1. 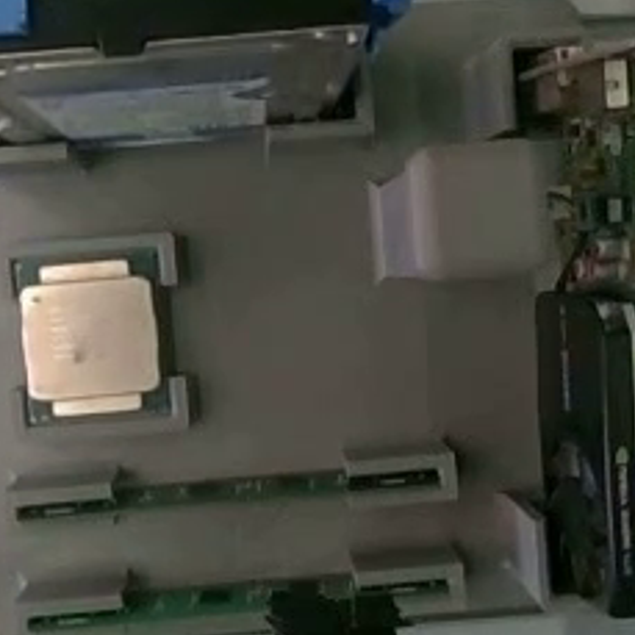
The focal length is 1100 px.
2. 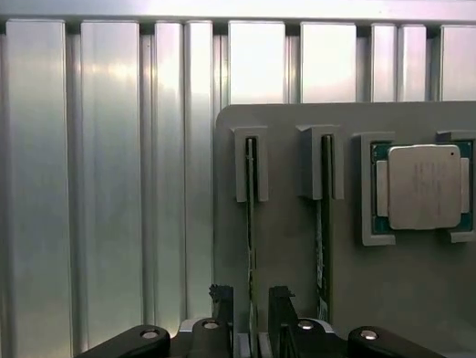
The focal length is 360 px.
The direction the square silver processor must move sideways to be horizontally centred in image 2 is left.
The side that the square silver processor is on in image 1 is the left.
